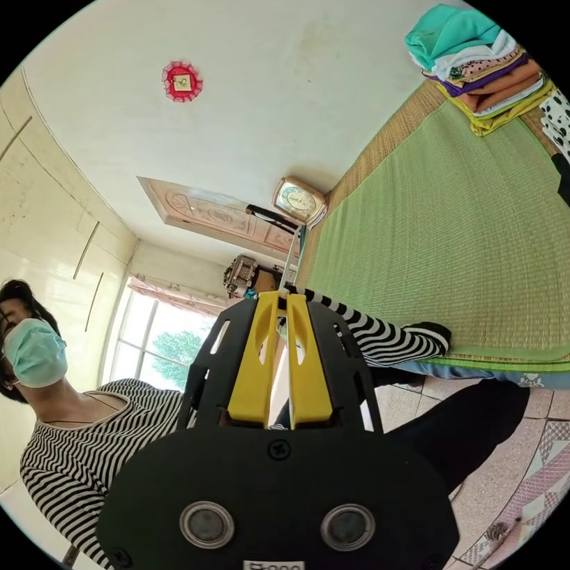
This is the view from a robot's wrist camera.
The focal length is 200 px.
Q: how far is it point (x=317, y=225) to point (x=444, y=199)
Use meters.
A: About 1.016 meters.
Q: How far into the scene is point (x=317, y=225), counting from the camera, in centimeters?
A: About 133.9 centimeters.
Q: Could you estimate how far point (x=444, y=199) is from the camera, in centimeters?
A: About 35.5 centimeters.
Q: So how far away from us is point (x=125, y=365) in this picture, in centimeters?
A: About 282.0 centimeters.
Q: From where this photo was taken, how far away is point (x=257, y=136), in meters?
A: About 0.936 meters.
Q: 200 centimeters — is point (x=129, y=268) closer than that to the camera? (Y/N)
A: N.
